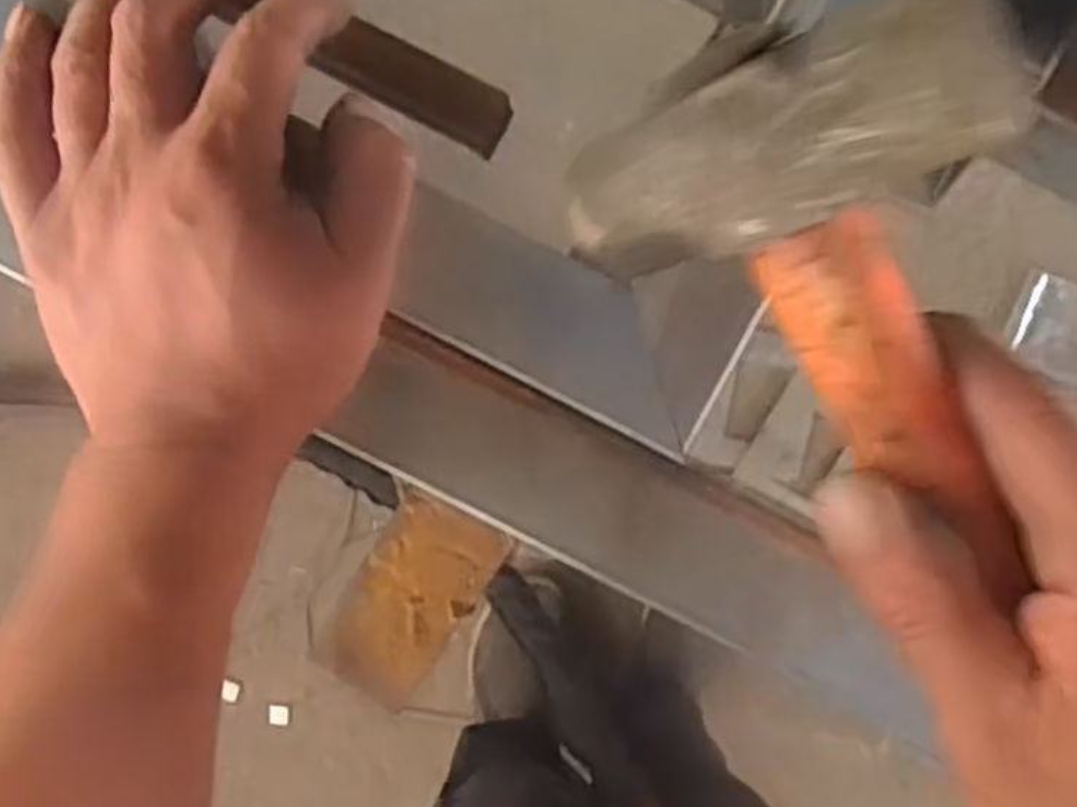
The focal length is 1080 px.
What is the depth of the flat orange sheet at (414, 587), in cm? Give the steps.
Endpoints: (467, 514), (355, 687)
Physical size ≈ 8.9 cm
Apparent size = √((467 − 355)² + (687 − 514)²) = 206 px
Distance from the camera = focal length × physical size ÷ apparent size = 1080 × 8.9 ÷ 206 = 46.7 cm
